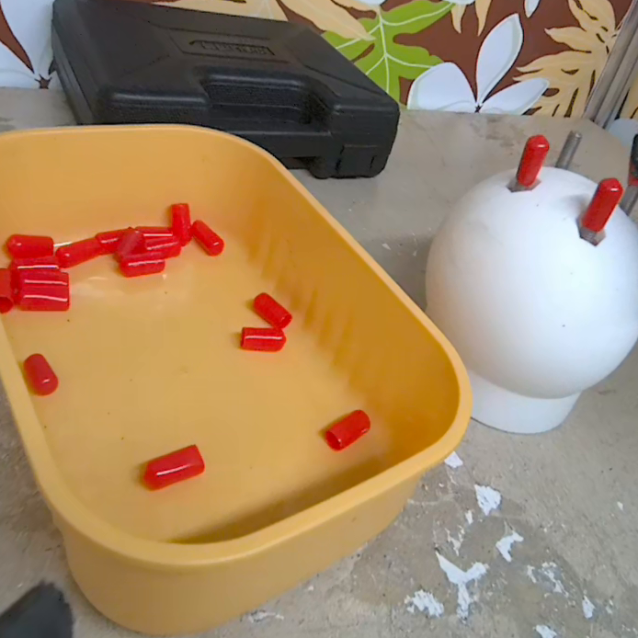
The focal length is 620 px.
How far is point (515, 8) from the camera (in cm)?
74.7
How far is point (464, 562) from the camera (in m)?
0.267
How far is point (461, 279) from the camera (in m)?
0.303
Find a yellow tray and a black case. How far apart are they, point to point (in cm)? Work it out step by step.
Yellow tray: at (187, 553), depth ≈ 16.8 cm
Black case: at (150, 63), depth ≈ 42.1 cm
Difference across the image ≈ 22.9 cm
Depth difference = 42.1 - 16.8 = 25.3 cm
Total distance = √(difference across the image² + depth difference²) = √(22.9² + 25.3²) = 34.1 cm
